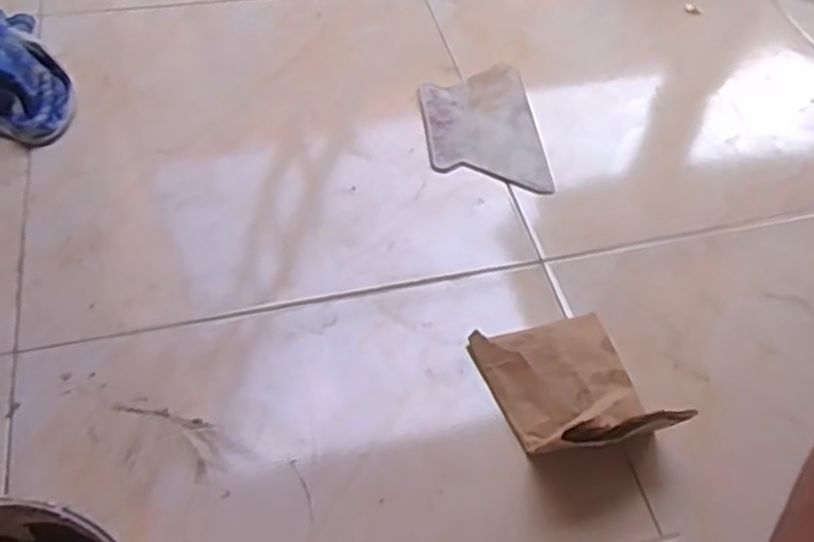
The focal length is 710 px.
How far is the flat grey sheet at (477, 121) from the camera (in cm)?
83.6
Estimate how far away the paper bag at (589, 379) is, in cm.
61.0
